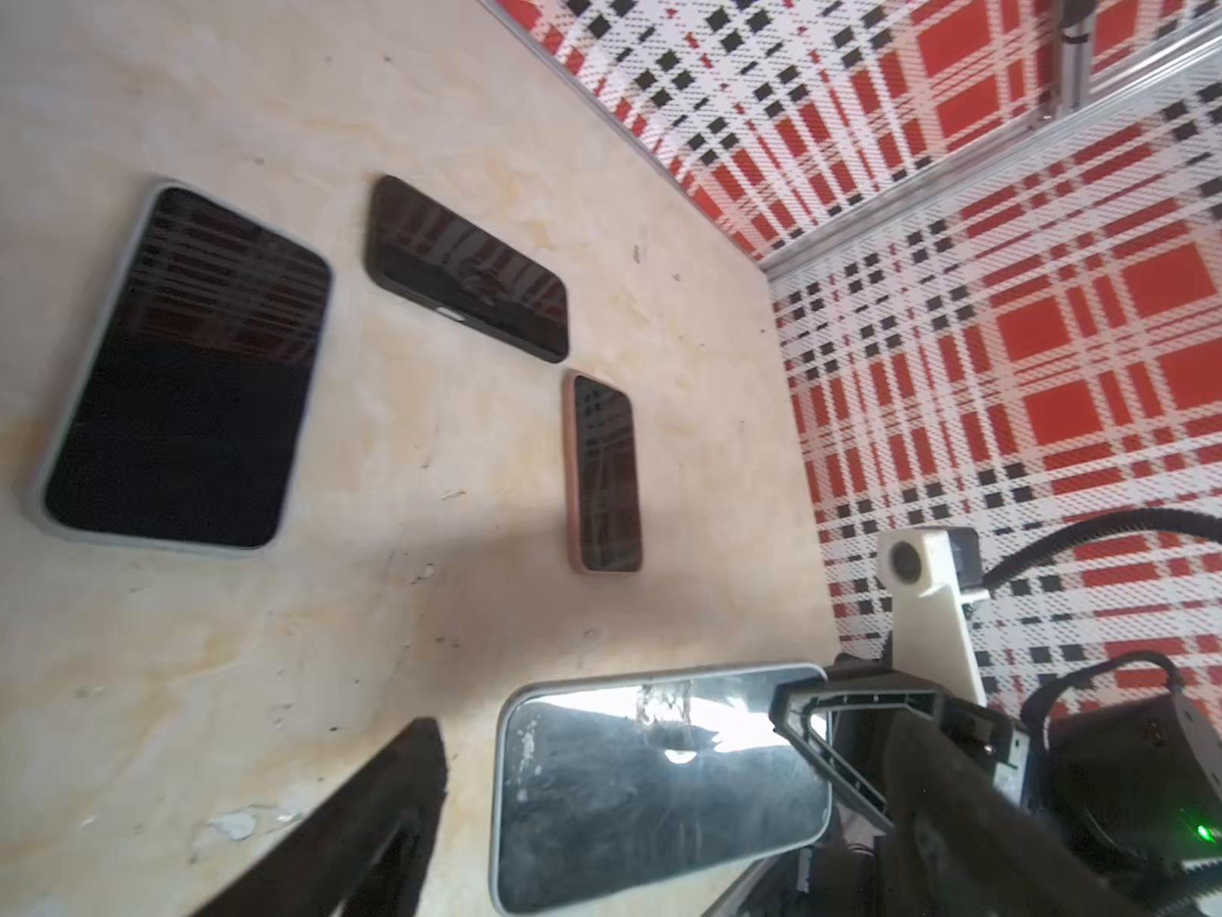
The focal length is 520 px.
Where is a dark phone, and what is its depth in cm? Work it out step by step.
Pixel: (606, 549)
Edge pixels: (599, 382), (606, 572)
Size in the image = √((606 - 599)² + (572 - 382)²) = 190 px
Real size ≈ 14.5 cm
Depth = focal length × real size / size in the image = 520 × 14.5 / 190 = 39.7 cm
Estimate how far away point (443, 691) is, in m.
0.275
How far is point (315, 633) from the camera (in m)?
0.236
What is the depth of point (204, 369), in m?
0.219
